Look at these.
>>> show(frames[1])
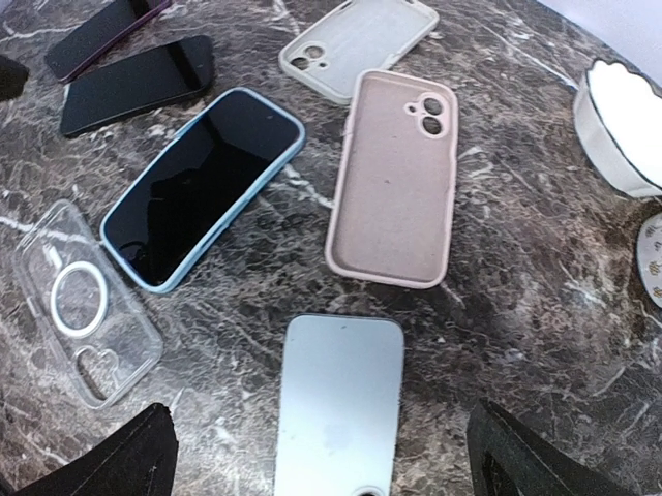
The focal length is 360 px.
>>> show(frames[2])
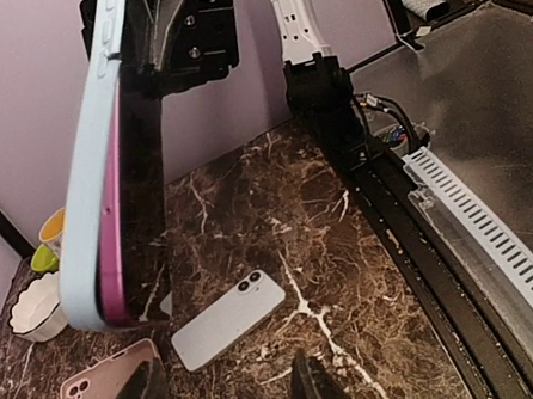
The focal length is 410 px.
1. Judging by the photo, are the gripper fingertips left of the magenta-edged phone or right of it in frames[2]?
Right
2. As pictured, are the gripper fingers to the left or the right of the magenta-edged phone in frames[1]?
Right
